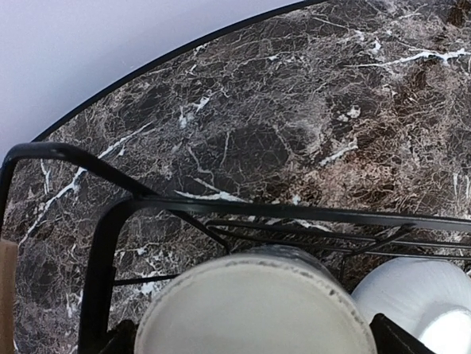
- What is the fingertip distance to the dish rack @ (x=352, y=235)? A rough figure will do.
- approximately 0.16 metres
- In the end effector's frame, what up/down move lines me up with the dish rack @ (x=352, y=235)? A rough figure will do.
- 0.04 metres down
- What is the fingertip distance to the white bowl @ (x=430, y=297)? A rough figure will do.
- approximately 0.12 metres
